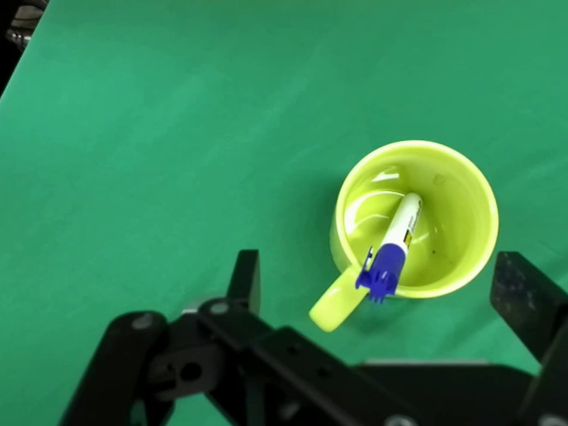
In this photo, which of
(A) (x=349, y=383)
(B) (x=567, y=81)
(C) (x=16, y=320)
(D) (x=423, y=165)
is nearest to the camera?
(A) (x=349, y=383)

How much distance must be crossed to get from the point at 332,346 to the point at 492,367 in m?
0.226

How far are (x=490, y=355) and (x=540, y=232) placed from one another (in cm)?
10.0

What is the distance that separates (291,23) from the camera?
364 mm

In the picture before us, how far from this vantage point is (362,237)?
1.051 ft

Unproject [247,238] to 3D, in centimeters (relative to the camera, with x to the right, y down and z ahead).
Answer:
(-2.8, 2.0, 33.0)

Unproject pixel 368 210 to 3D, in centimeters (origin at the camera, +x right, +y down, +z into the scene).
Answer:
(6.3, -0.2, 32.2)

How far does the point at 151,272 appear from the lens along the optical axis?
0.327 m

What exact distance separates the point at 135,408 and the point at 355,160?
0.922ft

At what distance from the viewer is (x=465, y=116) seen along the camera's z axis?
343mm

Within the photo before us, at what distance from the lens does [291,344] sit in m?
0.093

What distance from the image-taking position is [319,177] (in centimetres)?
33.7

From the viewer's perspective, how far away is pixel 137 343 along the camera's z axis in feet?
0.328

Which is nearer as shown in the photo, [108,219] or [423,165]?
[423,165]

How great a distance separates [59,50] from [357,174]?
0.926ft

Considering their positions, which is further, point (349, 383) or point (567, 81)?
point (567, 81)

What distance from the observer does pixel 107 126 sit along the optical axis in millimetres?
351

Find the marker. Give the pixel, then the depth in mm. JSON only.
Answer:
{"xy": [397, 239], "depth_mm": 236}
